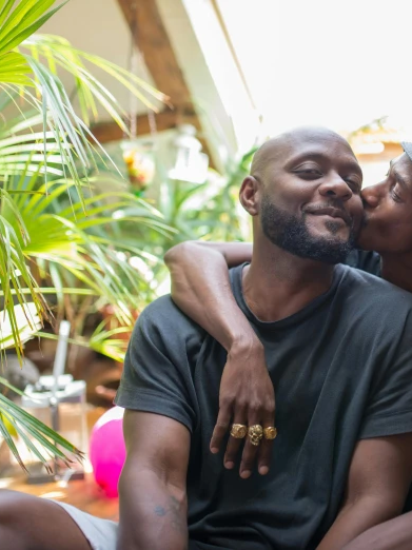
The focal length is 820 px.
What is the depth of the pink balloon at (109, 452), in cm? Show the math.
Edges: (112, 407), (111, 498)
Actual span ≈ 26.7 cm
Span in pixels = √((112 - 111)² + (498 - 407)²) = 91 px
Distance from the camera = focal length · actual span / span in pixels = 820 · 26.7 / 91 = 240.6 cm
